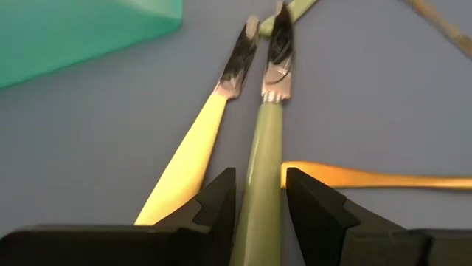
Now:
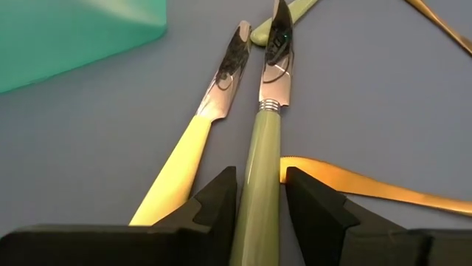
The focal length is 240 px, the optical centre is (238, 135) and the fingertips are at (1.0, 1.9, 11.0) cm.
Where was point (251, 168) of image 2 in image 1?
[253, 165]
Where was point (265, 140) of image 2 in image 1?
[267, 135]
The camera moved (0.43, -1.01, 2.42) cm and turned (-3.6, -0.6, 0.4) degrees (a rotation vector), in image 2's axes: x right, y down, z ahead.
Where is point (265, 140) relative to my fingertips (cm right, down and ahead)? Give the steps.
Same point in image 1: (267, 135)
Lens distortion: small
With the camera's turn undone = (267, 135) rotated by (3.6, 0.6, -0.4) degrees = (270, 120)
Shift in y = 120 - 140 = -20 px
Pixels from centre = 120 - 135 = -15 px
Depth = (focal length · move down - pixels from centre · move ahead) / shift = (240 · (-1.01) - (-15) · 2.42) / (-20) = (-242.4 - (-36.3)) / (-20) = -206.1 / (-20) = 10.3 cm
Right of the camera = (x - centre x) · depth / focal length = (265 - 238) · 10.3 / 240 = 1.2 cm
Down from the camera = (y - centre y) · depth / focal length = (140 - 135) · 10.3 / 240 = 0.2 cm
Offset = (right, down, depth) - fingertips = (1.2, 0.2, 10.3) - (1.0, 1.9, 11.0) = (0.2, -1.7, -0.7) cm
Between the fingers? no
